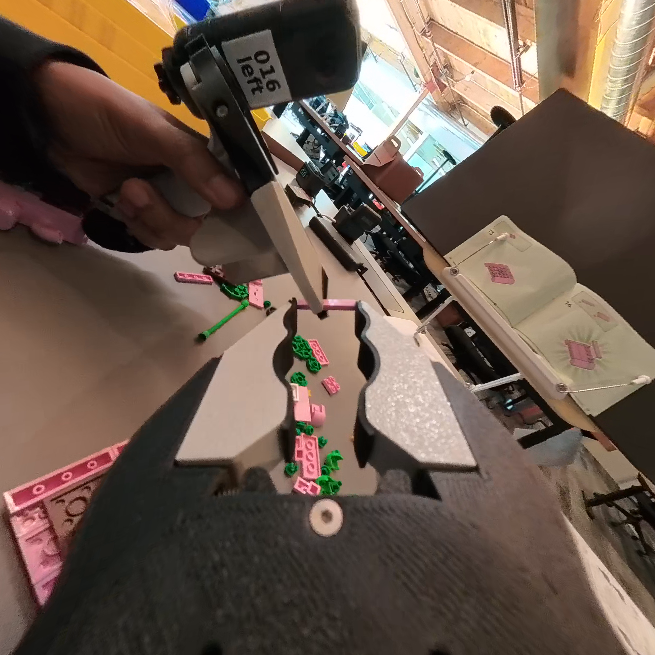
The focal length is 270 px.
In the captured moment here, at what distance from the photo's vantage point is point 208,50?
130mm

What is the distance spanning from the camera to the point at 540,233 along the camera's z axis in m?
0.377

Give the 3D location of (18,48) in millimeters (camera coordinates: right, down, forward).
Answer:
(-148, -134, 132)

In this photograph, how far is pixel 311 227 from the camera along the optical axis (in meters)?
0.549

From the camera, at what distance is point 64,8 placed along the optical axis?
26.6 cm

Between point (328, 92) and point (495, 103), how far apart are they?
21.695 ft

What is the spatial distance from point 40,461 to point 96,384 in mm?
39

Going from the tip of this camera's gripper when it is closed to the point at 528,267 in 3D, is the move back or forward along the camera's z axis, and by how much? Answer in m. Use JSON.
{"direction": "forward", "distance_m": 0.216}

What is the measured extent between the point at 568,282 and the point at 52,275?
51.4 cm

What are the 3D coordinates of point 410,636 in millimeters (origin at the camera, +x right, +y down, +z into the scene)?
(11, 43, 38)

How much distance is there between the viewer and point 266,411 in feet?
0.244

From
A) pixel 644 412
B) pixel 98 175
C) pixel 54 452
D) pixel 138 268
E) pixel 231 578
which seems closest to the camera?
pixel 231 578

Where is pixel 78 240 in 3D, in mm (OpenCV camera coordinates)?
(-165, -58, 182)

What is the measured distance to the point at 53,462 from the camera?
0.381 ft

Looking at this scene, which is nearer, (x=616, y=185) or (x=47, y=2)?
(x=47, y=2)

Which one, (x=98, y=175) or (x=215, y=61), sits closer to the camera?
(x=215, y=61)

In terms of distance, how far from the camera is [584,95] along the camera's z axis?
3.140 metres

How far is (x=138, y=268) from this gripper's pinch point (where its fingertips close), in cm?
15.7

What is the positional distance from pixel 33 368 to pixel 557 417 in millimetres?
2045

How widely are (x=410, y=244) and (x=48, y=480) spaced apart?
209.7cm

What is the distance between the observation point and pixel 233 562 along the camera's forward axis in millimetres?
44

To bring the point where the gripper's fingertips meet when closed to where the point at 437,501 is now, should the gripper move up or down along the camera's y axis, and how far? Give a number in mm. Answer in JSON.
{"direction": "down", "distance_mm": 50}

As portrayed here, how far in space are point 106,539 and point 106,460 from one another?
0.093 metres

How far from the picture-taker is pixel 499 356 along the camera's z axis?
200.8 centimetres

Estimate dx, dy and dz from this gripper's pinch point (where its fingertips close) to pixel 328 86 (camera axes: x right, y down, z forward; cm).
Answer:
(0.1, -14.4, 2.9)

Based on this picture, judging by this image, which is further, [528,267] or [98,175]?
[528,267]

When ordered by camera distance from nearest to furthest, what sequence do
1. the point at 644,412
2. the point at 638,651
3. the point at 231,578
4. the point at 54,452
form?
the point at 231,578, the point at 54,452, the point at 644,412, the point at 638,651
